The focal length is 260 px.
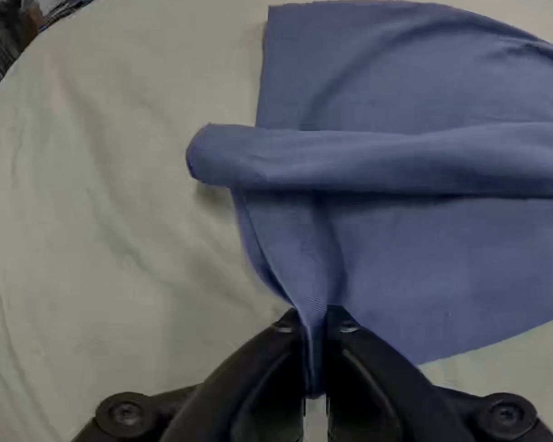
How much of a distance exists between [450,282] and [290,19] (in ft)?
0.821

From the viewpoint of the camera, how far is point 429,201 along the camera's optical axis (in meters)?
0.147

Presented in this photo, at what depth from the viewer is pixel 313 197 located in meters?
0.150

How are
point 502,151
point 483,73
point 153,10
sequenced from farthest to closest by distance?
point 153,10, point 483,73, point 502,151

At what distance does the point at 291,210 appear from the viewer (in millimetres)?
146

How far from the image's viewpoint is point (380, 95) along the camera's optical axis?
162mm

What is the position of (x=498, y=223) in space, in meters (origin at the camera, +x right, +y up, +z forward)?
(0.157, -0.006, 0.139)

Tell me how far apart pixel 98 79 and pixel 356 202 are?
0.930 feet

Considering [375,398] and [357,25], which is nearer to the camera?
[375,398]

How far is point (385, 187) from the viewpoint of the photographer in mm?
140

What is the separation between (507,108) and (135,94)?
319 millimetres

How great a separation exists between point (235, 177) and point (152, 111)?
0.096 meters

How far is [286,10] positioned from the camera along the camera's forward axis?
0.612 ft

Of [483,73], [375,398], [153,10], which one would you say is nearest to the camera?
[375,398]

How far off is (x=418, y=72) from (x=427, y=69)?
1.0 centimetres

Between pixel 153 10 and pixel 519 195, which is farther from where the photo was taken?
pixel 153 10

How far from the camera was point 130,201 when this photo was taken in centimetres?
14.8

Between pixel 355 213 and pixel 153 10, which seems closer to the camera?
pixel 355 213

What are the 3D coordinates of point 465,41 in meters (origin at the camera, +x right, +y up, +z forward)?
(0.175, 0.169, 0.158)

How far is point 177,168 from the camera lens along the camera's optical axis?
0.493 feet

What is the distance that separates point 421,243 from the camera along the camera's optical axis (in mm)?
146

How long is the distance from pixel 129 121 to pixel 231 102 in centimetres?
8.5

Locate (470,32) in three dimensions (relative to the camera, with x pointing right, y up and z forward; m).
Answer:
(0.185, 0.183, 0.156)
